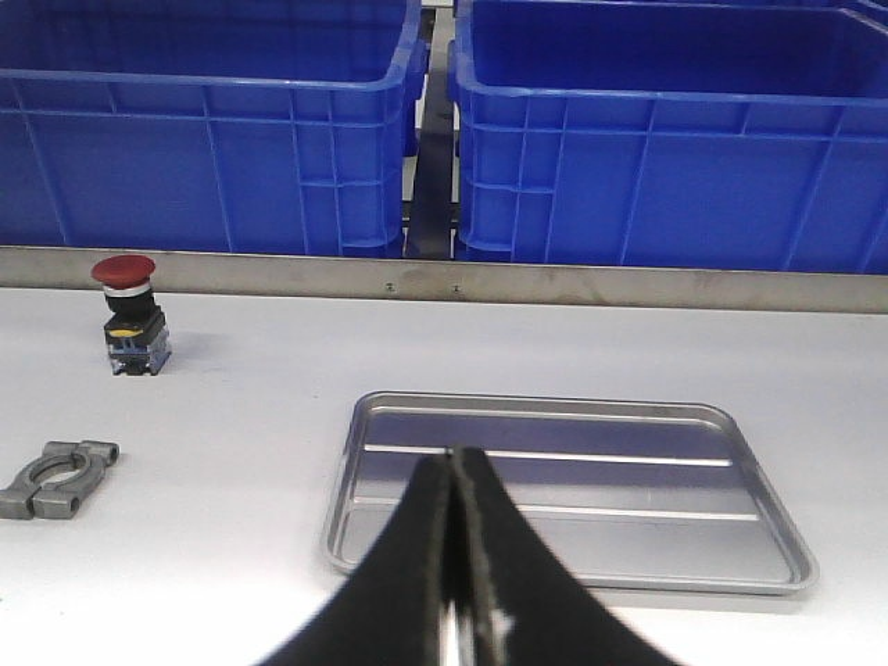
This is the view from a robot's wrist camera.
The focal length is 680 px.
**What depth would a depth sensor at the camera report for the tray at (569, 486)? Report lengths in metres. No need to be exact.**
roughly 0.38 meters

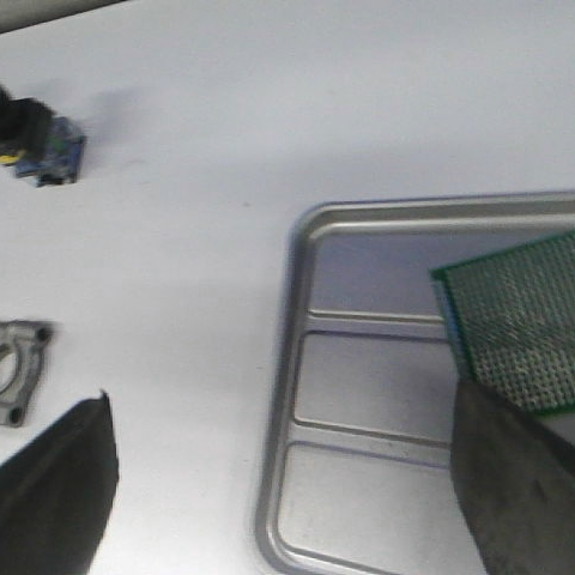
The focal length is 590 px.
**What depth would a depth sensor at the camera report for the grey tray at (306, 397)? Report lengths in metres. No need to be exact.**
roughly 0.23 meters

